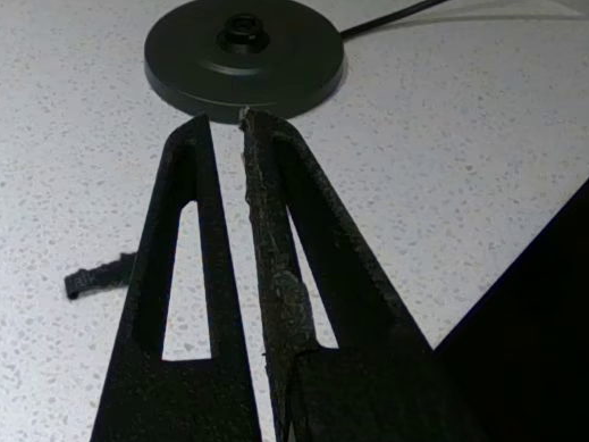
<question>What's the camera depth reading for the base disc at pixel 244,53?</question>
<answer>Depth: 50.0cm.</answer>
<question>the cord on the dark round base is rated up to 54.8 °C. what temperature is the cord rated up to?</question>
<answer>54.8 °C</answer>
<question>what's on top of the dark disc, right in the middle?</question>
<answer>a small round connector is on top of the disc in the middle.</answer>
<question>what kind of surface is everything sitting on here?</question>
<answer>a white speckled counter</answer>
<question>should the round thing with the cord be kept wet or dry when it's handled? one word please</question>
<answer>dry</answer>
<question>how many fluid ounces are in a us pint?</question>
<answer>there are 16 us fluid ounces in a us pint.</answer>
